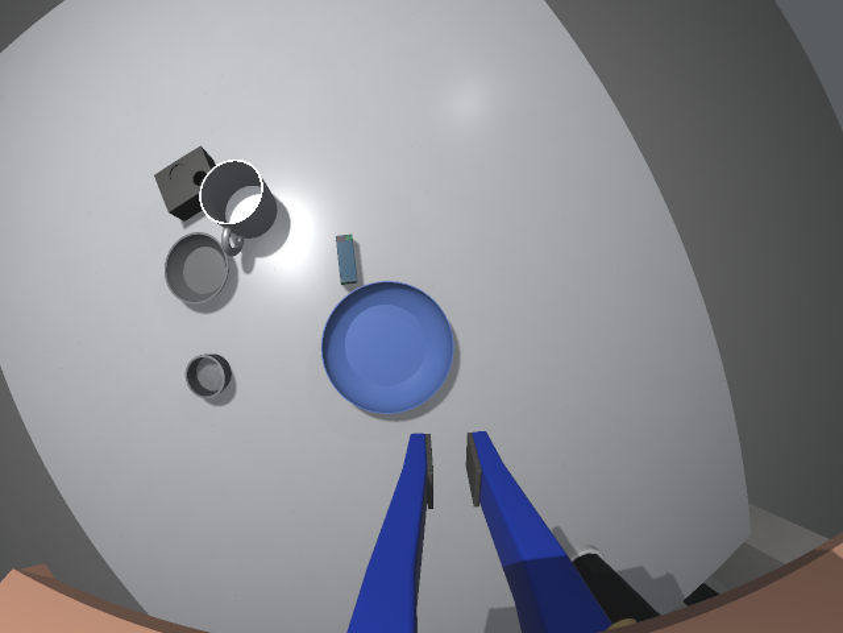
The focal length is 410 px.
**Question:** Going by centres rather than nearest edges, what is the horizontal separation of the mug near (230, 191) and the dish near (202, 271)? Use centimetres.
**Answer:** Approximately 9.5 cm

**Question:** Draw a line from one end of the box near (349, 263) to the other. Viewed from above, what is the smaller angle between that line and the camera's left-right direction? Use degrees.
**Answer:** Approximately 83°

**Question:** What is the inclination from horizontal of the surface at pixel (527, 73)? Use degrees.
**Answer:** Approximately 0°

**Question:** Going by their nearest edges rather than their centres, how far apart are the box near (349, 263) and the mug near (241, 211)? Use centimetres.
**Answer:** Approximately 8.3 cm

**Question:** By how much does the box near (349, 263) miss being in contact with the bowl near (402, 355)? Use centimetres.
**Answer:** Approximately 0.9 cm

